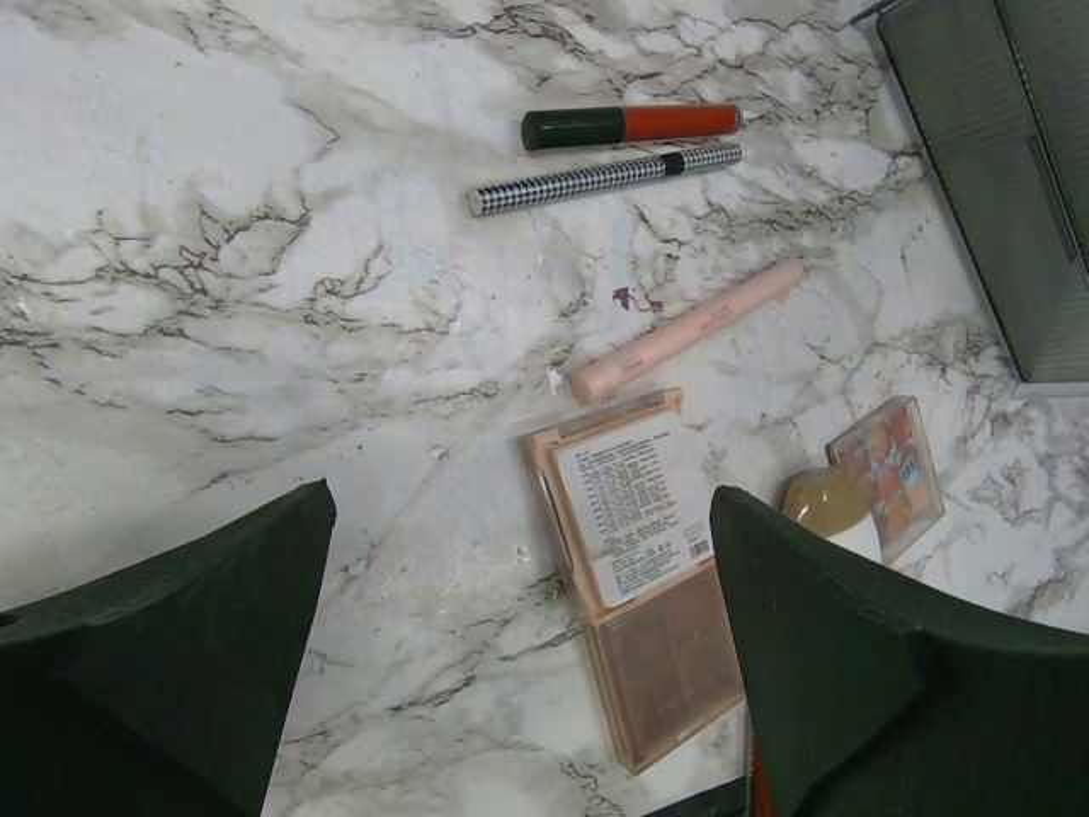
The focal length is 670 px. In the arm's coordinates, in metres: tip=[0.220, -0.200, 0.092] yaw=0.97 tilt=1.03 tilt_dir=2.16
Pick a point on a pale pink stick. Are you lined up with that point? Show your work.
Pale pink stick: pixel (625, 365)
Going straight down, the gripper lands at: (401, 484)
Gap right in the image ~ 0.087 m
Gap up in the image ~ 0.044 m
Image right, in the arm's axes = (cos(yaw), sin(yaw)) = (cos(0.97), sin(0.97)) = (0.565, 0.825)
Image up, in the arm's axes = (-sin(yaw), cos(yaw)) = (-0.825, 0.565)
Move = gap right * image right + gap up * image up = 0.087 * (0.565, 0.825) + 0.044 * (-0.825, 0.565) = (0.013, 0.097) m
Goal = tip + move = (0.220, -0.200) + (0.013, 0.097) = (0.233, -0.103) m
Distance to move = sqrt(0.013**2 + 0.097**2) = 0.098 m
Lined up (within 0.02 m)? 0.098 >= 0.02, so no
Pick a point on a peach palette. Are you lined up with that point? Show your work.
Peach palette: pixel (882, 451)
Going straight down, the gripper lands at: (401, 484)
Gap right in the image ~ 0.239 m
Gap up in the image ~ 0.010 m
Image right, in the arm's axes = (cos(yaw), sin(yaw)) = (cos(0.97), sin(0.97)) = (0.565, 0.825)
Image up, in the arm's axes = (-sin(yaw), cos(yaw)) = (-0.825, 0.565)
Move = gap right * image right + gap up * image up = 0.239 * (0.565, 0.825) + 0.010 * (-0.825, 0.565) = (0.127, 0.203) m
Goal = tip + move = (0.220, -0.200) + (0.127, 0.203) = (0.347, 0.003) m
Distance to move = sqrt(0.127**2 + 0.203**2) = 0.239 m
Lined up (within 0.02 m)? 0.239 >= 0.02, so no
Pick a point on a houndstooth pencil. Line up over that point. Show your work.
Houndstooth pencil: pixel (489, 199)
Going straight down, the gripper lands at: (401, 484)
Gap right in the image ~ 0.027 m
Gap up in the image ~ 0.096 m
Image right, in the arm's axes = (cos(yaw), sin(yaw)) = (cos(0.97), sin(0.97)) = (0.565, 0.825)
Image up, in the arm's axes = (-sin(yaw), cos(yaw)) = (-0.825, 0.565)
Move = gap right * image right + gap up * image up = 0.027 * (0.565, 0.825) + 0.096 * (-0.825, 0.565) = (-0.064, 0.077) m
Goal = tip + move = (0.220, -0.200) + (-0.064, 0.077) = (0.156, -0.123) m
Distance to move = sqrt((-0.064)**2 + 0.077**2) = 0.100 m
Lined up before moving (within 0.02 m)? 0.100 >= 0.02, so no
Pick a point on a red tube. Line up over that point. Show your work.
Red tube: pixel (671, 119)
Going straight down, the gripper lands at: (401, 484)
Gap right in the image ~ 0.102 m
Gap up in the image ~ 0.141 m
Image right, in the arm's axes = (cos(yaw), sin(yaw)) = (cos(0.97), sin(0.97)) = (0.565, 0.825)
Image up, in the arm's axes = (-sin(yaw), cos(yaw)) = (-0.825, 0.565)
Move = gap right * image right + gap up * image up = 0.102 * (0.565, 0.825) + 0.141 * (-0.825, 0.565) = (-0.059, 0.164) m
Goal = tip + move = (0.220, -0.200) + (-0.059, 0.164) = (0.161, -0.036) m
Distance to move = sqrt((-0.059)**2 + 0.164**2) = 0.174 m
Lined up before moving (within 0.02 m)? 0.174 >= 0.02, so no
